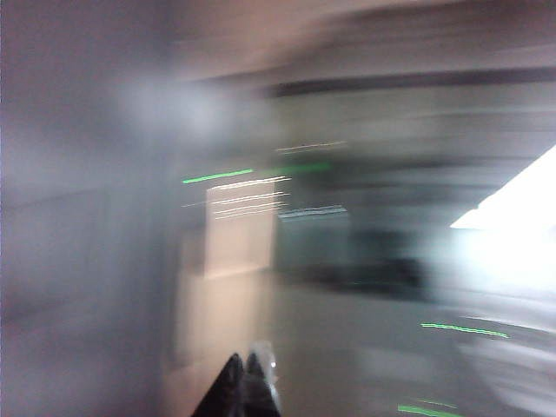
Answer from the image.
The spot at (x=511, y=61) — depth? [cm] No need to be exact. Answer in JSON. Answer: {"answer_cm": 179}
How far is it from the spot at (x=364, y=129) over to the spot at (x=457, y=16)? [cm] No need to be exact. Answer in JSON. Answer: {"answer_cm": 66}
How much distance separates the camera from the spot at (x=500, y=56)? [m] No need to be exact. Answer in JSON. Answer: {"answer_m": 1.80}
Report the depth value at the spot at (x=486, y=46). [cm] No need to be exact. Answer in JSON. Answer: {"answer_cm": 182}
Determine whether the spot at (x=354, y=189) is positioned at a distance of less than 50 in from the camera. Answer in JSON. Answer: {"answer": false}
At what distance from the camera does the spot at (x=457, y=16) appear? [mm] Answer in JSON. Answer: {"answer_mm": 1844}
